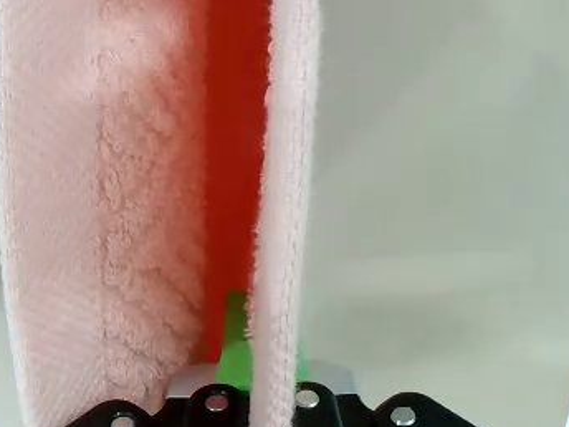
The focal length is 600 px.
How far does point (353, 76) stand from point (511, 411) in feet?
1.10

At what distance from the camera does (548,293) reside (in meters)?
0.49

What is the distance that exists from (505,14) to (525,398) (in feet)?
1.11

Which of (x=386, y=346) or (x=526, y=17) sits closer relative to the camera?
(x=526, y=17)

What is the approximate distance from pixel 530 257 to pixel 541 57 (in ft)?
0.55

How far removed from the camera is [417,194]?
478 millimetres

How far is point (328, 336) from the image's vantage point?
1.679 ft

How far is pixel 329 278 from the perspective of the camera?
499 millimetres

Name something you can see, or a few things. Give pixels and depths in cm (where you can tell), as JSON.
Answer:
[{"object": "tan table", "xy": [449, 90], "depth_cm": 45.6}, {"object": "doubled towel", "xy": [136, 90]}]

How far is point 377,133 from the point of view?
0.47 m

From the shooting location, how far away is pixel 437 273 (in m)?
0.49

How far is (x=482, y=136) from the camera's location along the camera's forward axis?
1.517 feet

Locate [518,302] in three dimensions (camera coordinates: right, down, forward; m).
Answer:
(0.202, 0.079, 0.490)

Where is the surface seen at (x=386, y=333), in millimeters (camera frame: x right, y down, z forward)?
(88, 104, 507)

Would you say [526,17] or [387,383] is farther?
[387,383]

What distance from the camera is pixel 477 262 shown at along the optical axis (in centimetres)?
48.6

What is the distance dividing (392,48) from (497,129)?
0.11 metres
